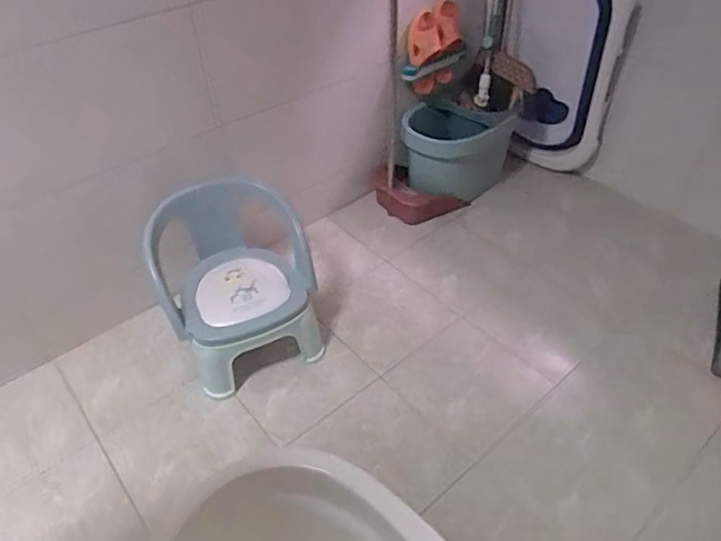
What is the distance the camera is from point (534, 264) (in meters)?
1.659

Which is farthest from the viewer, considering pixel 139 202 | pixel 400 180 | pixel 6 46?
pixel 400 180

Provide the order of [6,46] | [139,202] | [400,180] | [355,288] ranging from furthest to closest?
1. [400,180]
2. [355,288]
3. [139,202]
4. [6,46]

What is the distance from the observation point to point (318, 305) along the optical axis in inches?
60.78

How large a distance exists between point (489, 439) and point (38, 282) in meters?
1.154

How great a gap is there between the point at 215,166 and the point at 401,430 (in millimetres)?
770

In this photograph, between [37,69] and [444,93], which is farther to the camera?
[444,93]

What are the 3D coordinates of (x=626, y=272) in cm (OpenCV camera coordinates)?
(79.0, 0.5, 164.4)

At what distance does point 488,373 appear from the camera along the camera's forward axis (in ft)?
4.567

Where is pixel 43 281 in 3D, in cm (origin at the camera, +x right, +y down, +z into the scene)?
(-79.4, 2.7, 135.5)

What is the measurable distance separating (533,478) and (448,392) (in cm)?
26.6

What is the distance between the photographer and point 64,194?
1.317 metres

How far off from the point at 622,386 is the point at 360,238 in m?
0.844

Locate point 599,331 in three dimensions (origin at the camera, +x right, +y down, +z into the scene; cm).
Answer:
(64.6, 16.5, 150.0)

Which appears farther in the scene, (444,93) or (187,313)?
(444,93)

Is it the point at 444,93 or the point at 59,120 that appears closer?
the point at 59,120

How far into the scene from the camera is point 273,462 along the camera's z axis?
779 millimetres

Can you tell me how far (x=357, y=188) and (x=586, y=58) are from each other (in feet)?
2.701

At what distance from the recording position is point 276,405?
4.254 ft

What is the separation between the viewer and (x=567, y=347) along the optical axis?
1.461 metres

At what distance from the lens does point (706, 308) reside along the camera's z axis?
4.954 feet

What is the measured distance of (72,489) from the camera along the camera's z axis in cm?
116.9

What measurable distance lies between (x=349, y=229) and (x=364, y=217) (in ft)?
0.240
